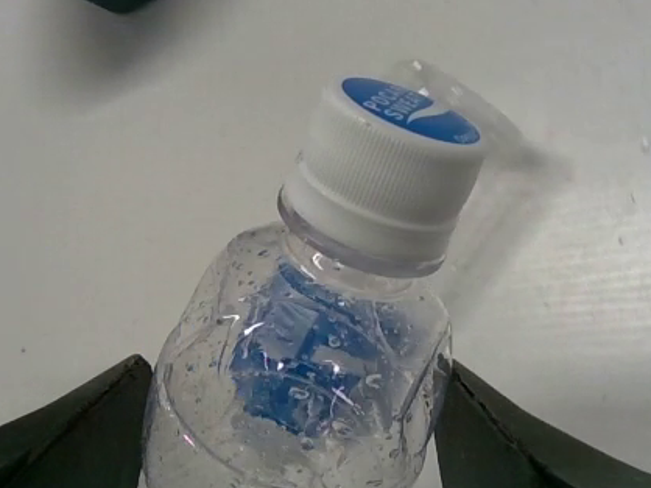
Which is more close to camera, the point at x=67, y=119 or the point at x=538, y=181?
The point at x=538, y=181.
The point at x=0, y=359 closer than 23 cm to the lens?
No.
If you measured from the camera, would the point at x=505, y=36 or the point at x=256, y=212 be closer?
The point at x=505, y=36.
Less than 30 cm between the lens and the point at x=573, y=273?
Yes.
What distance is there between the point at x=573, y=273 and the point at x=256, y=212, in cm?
19.1 cm.
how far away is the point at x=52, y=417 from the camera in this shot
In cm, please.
10.0 cm.
